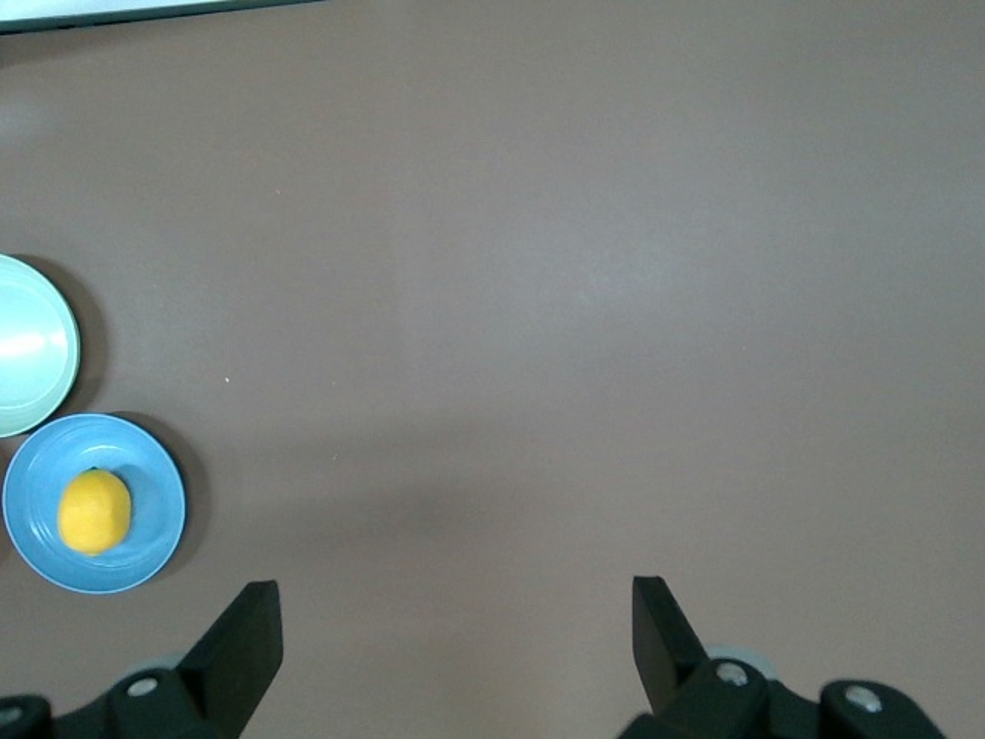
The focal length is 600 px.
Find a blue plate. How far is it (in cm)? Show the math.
Location: (73, 445)
Edges: (94, 414), (94, 593)
Apparent size = 593 − 414 = 179 px
Physical size ≈ 19.8 cm
Distance from the camera = focal length × physical size / apparent size = 600 × 19.8 / 179 = 66.4 cm
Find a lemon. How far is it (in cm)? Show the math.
Location: (94, 508)
Edges: (93, 470), (93, 555)
Apparent size = 555 − 470 = 85 px
Physical size ≈ 8.8 cm
Distance from the camera = focal length × physical size / apparent size = 600 × 8.8 / 85 = 62.1 cm
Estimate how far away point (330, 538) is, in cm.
66.4
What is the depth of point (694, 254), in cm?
63.2
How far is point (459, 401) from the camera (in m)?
0.649
